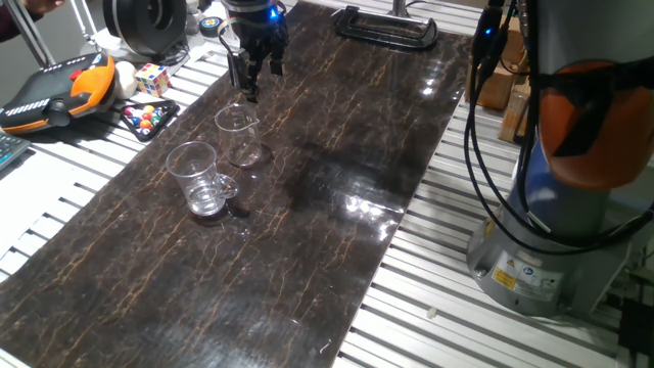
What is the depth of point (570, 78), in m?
0.471
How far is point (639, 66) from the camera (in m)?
0.444
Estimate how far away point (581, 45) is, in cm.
45.6
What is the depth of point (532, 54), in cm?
50.8
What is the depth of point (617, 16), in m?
0.433
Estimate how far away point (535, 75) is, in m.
0.507
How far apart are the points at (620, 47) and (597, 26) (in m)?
0.030
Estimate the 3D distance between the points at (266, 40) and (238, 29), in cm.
6.1
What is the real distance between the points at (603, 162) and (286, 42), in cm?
54.8
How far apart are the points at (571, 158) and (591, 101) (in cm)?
6.3
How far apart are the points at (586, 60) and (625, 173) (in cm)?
12.4
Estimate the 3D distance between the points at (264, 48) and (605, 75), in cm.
49.3
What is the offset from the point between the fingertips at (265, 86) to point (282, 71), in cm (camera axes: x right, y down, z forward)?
2.9, -3.1, 1.6
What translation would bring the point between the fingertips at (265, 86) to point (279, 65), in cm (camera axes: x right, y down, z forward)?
2.5, -3.9, 1.0
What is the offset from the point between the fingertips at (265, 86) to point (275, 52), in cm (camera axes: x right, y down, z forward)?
1.9, -5.9, -0.6
